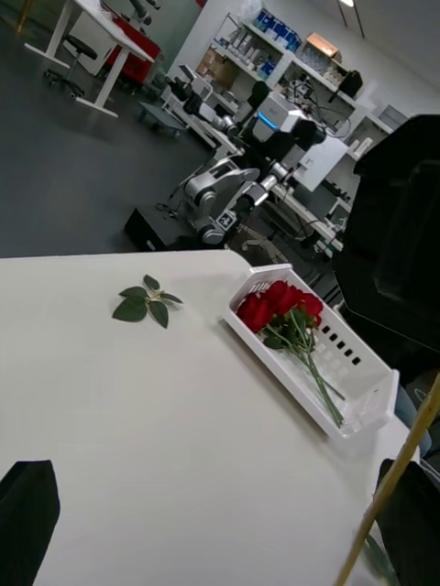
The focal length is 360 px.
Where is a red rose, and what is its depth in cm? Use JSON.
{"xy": [256, 312], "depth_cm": 72.0}
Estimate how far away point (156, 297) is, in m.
0.643
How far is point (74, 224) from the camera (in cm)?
212.8
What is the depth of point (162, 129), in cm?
540.0
